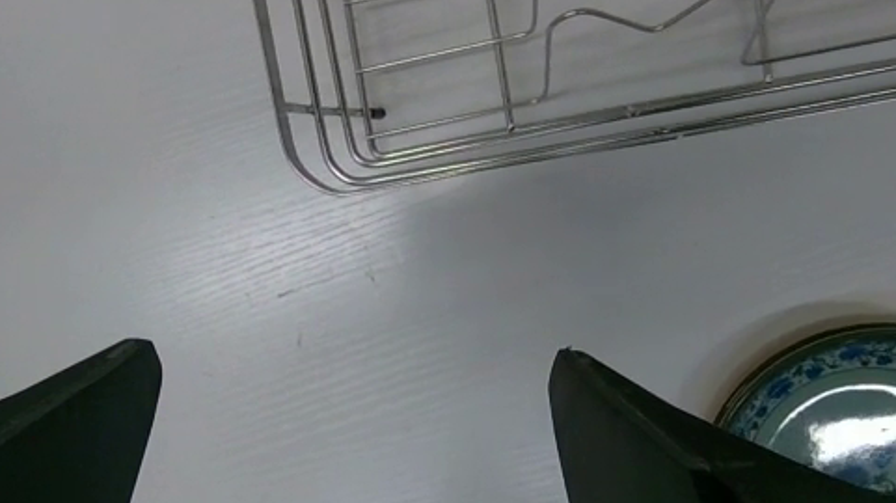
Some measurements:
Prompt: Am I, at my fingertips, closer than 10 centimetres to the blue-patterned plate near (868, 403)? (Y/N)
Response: N

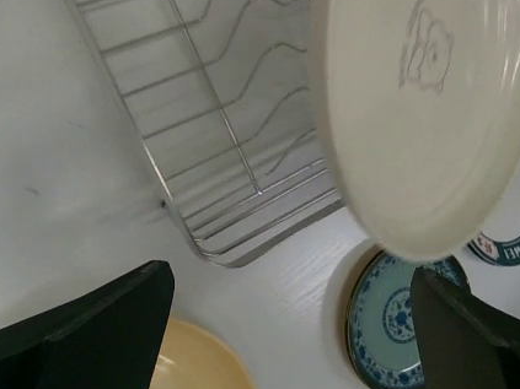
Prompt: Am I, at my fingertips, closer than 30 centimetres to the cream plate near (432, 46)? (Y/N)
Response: Y

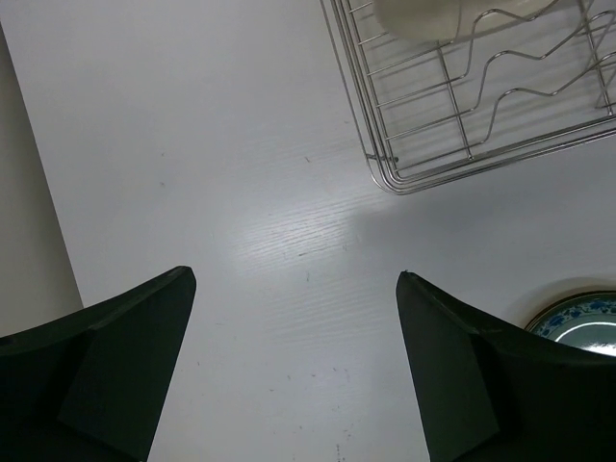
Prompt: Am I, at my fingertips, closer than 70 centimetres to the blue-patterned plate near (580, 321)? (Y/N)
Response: Y

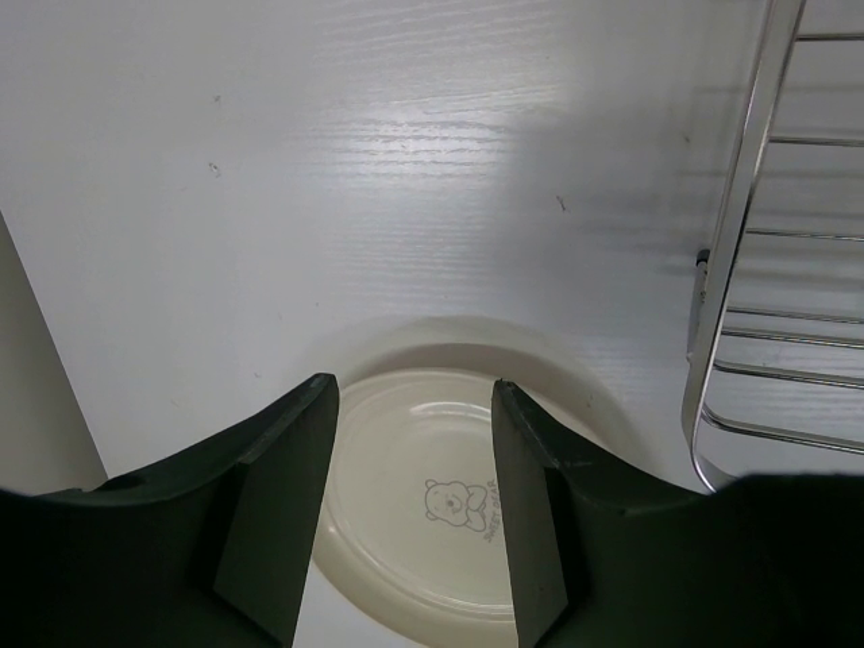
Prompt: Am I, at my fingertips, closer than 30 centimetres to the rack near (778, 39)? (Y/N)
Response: Y

